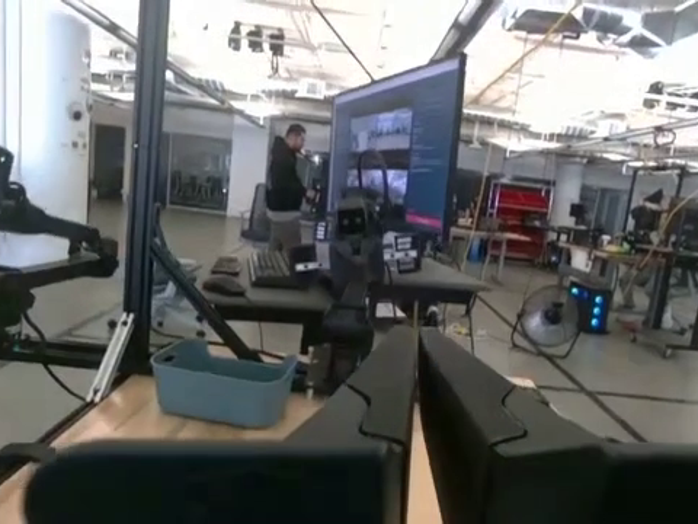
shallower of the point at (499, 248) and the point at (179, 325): the point at (179, 325)
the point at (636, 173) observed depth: 4.49 m
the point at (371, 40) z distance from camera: 4.03 m
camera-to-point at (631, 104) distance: 4.30 m
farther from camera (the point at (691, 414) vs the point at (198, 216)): the point at (198, 216)
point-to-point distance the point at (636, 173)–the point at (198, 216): 4.23 m
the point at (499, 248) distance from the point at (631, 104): 1.80 m
